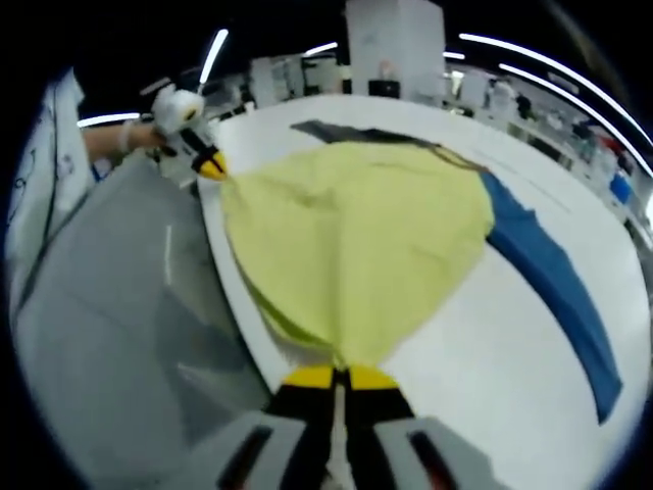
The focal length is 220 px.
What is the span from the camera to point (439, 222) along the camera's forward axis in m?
0.21

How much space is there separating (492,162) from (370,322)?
47.2cm

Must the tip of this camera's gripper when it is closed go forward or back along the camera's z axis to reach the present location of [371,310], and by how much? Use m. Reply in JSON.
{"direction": "forward", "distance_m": 0.025}

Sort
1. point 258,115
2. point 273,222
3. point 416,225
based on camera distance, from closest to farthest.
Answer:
1. point 416,225
2. point 273,222
3. point 258,115

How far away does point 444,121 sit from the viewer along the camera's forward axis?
607 mm

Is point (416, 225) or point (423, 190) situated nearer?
point (416, 225)

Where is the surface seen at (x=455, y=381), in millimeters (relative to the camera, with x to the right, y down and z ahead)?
(82, 81, 114)

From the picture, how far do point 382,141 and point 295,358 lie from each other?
438 mm

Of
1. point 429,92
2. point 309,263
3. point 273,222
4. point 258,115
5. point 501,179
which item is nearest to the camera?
point 309,263

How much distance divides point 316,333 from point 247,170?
1.129ft

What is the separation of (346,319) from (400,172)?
0.25 meters

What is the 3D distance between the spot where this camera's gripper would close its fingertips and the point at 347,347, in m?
0.008

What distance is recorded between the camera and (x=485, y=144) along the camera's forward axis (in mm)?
446

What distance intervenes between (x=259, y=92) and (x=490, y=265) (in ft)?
20.37

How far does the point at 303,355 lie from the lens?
0.14 m

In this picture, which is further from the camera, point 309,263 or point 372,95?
point 372,95

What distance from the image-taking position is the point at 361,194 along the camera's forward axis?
0.843 feet

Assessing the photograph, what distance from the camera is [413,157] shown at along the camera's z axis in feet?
1.10

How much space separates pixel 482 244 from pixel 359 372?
0.18 metres

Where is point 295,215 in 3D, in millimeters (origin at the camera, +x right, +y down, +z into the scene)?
(-47, -55, 242)

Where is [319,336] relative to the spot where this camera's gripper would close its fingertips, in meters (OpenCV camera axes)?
(-0.023, -0.004, 0.015)

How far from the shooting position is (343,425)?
0.10m

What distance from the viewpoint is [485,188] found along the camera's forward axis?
0.26m

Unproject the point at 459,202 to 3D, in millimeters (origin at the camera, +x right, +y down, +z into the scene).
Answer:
(161, -79, 238)

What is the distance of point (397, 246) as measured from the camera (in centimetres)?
19.2

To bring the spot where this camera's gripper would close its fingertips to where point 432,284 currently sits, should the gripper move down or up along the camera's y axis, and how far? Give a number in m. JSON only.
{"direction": "up", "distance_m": 0.038}

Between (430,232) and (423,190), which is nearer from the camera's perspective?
(430,232)
